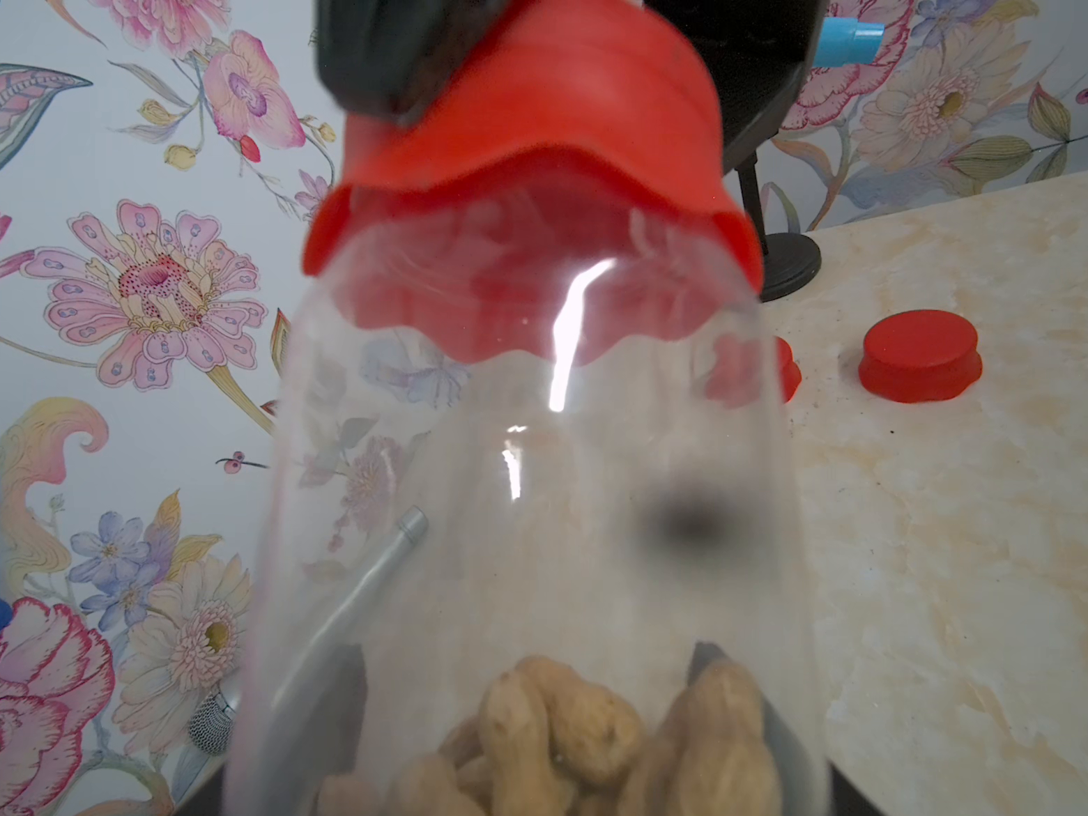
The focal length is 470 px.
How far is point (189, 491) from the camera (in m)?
0.39
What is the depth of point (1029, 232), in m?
0.41
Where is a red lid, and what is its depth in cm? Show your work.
Pixel: (923, 361)
Edges: (915, 311), (923, 400)
Size in the image = √((923 - 915)² + (400 - 311)²) = 89 px
Real size ≈ 6.9 cm
Distance = focal length · real size / size in the image = 470 · 6.9 / 89 = 36.4 cm
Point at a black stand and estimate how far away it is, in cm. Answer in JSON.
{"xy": [794, 263], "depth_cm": 50.3}
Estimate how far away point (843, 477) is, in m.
0.33
